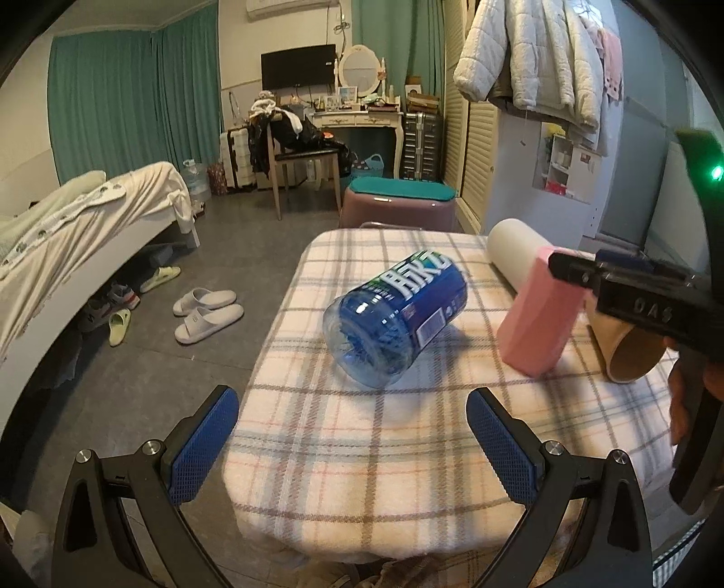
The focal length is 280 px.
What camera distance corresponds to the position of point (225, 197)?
235.3 cm

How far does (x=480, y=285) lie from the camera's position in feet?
0.981

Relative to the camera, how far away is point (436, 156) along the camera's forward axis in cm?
195.2

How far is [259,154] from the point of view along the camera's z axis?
1.513 meters

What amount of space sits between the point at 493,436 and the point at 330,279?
0.828 ft

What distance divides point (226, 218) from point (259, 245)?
661 mm

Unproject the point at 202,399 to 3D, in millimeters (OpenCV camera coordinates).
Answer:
(-462, 279, 745)

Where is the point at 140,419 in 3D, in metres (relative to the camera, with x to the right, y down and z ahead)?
(-0.687, 0.360, 0.662)

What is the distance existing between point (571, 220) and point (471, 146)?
0.804 metres

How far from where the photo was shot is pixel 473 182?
151.7 cm

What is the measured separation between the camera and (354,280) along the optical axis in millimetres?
307

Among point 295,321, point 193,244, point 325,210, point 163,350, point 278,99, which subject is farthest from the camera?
point 278,99

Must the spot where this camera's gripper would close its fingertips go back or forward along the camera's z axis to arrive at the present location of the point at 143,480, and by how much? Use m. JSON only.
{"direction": "back", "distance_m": 0.084}

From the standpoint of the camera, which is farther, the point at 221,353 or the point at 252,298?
the point at 252,298

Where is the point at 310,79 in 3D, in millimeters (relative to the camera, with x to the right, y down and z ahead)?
(-382, -2124, 1908)

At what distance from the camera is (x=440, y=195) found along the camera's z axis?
27.46 inches

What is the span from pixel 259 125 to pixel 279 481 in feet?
5.930

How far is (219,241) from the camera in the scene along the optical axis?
62.04 inches

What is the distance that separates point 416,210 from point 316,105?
2.137 m

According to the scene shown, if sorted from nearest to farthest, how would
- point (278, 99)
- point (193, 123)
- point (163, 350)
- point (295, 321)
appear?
point (295, 321) < point (163, 350) < point (278, 99) < point (193, 123)

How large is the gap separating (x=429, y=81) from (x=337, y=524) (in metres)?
2.816

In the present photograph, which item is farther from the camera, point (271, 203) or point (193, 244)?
point (271, 203)

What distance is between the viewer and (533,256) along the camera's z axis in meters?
0.236

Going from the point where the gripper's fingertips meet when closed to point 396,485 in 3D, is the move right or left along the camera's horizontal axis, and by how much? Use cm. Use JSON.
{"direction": "right", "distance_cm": 2.8}

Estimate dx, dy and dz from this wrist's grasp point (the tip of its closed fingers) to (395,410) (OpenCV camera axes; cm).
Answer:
(3.1, 3.6, 5.5)

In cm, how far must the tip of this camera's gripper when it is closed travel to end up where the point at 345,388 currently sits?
7.5
